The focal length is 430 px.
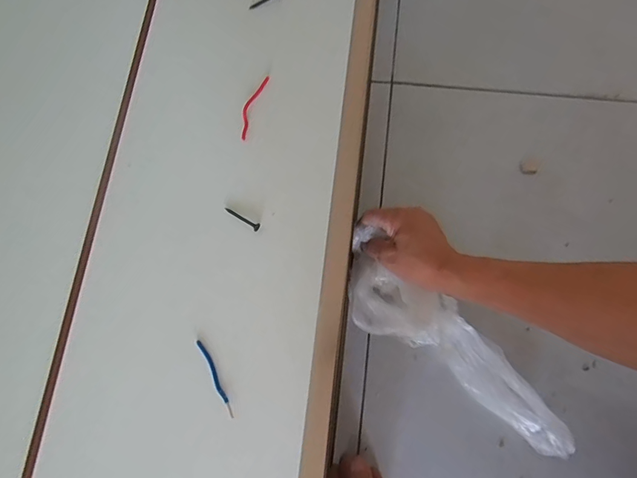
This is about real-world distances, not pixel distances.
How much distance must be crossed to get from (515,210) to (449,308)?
0.574ft

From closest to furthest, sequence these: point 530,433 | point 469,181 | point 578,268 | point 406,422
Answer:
1. point 578,268
2. point 530,433
3. point 406,422
4. point 469,181

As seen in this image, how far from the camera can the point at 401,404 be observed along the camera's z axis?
1.673 ft

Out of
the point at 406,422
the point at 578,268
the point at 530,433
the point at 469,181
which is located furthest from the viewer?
the point at 469,181

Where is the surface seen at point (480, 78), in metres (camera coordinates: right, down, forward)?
(0.232, -0.229, 0.608)

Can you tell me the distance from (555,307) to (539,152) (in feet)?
0.98

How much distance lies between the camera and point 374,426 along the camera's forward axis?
50.3 centimetres

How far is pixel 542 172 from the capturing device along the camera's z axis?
56.4 centimetres

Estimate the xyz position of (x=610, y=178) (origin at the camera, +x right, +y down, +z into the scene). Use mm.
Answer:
(387, -80, 564)

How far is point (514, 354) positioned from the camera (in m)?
0.51

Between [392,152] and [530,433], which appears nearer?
[530,433]

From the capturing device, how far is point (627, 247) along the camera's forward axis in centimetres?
54.0

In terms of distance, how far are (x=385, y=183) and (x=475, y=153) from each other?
0.13 m

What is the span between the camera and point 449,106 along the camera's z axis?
60.3 centimetres

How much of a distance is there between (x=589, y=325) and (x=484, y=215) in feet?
0.81

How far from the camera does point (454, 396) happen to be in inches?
19.89

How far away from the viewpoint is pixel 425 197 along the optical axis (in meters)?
0.58

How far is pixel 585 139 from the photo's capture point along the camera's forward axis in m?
0.57

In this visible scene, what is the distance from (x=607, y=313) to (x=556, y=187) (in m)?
0.28

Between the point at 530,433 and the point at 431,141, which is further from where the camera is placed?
the point at 431,141

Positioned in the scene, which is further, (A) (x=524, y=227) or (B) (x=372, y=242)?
(A) (x=524, y=227)

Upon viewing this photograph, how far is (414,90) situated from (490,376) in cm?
39.2

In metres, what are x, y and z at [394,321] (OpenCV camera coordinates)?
(0.088, 0.093, 0.481)
